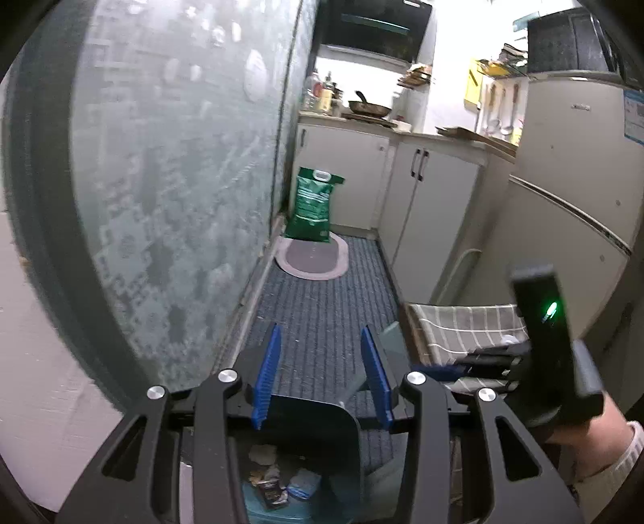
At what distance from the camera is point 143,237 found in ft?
0.80

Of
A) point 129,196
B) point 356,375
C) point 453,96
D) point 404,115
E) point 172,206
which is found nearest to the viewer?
point 129,196

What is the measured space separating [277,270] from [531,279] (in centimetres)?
112.2

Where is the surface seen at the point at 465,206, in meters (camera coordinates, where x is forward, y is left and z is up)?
(0.600, -0.413, 0.173)

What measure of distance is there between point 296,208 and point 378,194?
0.51 m

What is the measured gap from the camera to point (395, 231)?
4.039 feet

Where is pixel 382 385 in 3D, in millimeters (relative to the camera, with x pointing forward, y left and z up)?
(74, -21, -39)

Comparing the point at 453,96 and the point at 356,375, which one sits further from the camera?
the point at 453,96

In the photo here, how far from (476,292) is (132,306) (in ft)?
2.52

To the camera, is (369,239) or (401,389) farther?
(369,239)

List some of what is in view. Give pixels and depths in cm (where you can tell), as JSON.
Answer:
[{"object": "green bag", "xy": [316, 205], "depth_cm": 139.8}, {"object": "striped floor mat", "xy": [322, 306], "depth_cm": 100.2}, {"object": "fridge", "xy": [571, 193]}, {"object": "teal bin", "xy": [314, 418], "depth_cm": 39.0}, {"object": "frosted patterned glass door", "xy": [181, 181]}]

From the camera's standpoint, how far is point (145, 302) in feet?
0.86

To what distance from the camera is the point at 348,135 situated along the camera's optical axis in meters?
1.27

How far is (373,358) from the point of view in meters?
0.09

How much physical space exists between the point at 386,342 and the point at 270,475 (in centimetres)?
42.5

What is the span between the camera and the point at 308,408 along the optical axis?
0.37 m

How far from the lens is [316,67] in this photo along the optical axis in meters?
1.41

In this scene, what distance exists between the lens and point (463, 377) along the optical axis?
6.90 inches
